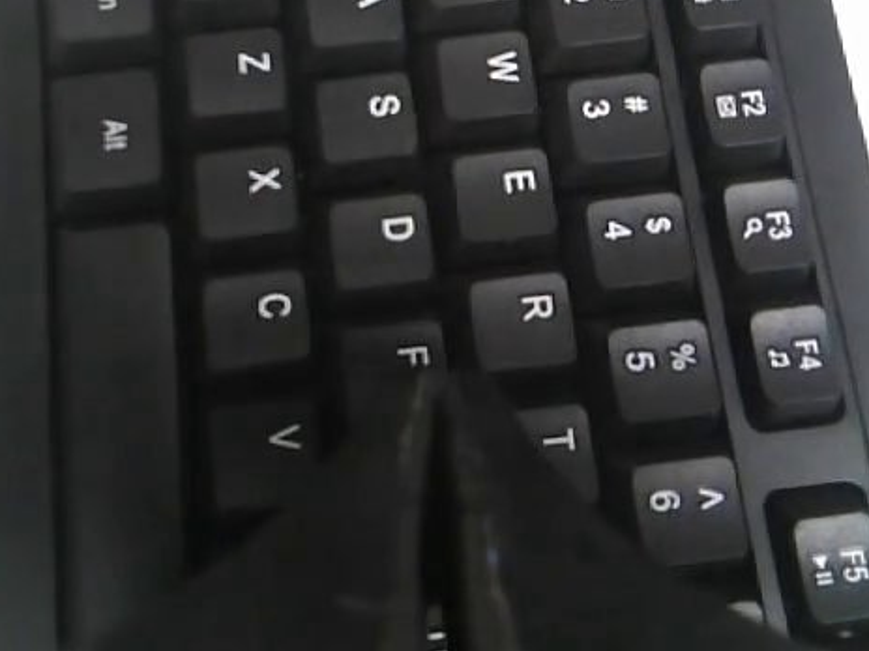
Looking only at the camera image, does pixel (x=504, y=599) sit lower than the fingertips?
Yes.
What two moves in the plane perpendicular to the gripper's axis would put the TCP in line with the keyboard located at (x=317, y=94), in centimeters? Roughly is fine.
Left 2 centimeters, up 4 centimeters.
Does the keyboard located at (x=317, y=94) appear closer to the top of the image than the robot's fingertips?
Yes.
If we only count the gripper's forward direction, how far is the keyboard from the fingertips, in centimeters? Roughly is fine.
4 centimeters.
